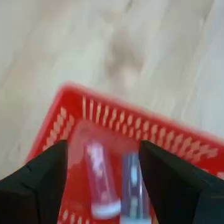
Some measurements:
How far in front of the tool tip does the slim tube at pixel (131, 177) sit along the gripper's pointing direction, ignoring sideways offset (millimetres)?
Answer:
64
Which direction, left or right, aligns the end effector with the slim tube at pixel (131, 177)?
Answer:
right
